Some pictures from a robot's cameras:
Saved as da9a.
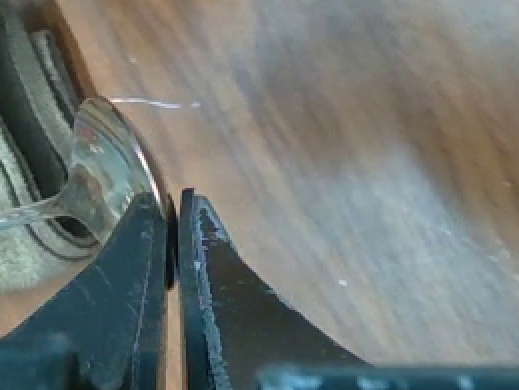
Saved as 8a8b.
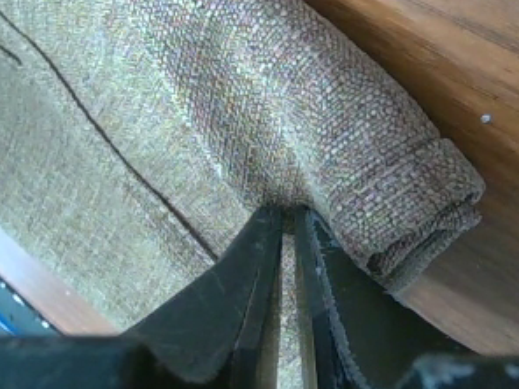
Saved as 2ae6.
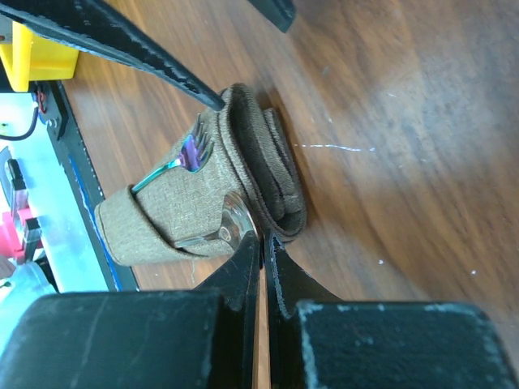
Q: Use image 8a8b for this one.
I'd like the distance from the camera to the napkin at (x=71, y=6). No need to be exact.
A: The camera is 0.14 m from the napkin at (x=71, y=6).
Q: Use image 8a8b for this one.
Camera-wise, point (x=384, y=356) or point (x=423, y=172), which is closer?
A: Point (x=384, y=356) sits closer.
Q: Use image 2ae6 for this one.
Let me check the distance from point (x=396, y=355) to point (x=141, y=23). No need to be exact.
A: Looks like 0.29 m.
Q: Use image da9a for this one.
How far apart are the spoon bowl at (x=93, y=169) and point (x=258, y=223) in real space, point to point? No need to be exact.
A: I'd say 0.07 m.
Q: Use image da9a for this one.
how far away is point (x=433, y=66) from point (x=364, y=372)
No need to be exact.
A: Around 0.16 m.
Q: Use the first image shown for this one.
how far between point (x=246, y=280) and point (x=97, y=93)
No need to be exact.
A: 0.15 m or so.
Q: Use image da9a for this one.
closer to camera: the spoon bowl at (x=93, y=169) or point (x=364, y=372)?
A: It's point (x=364, y=372).
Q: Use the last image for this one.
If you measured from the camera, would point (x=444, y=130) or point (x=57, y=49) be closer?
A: Pretty sure it's point (x=444, y=130).
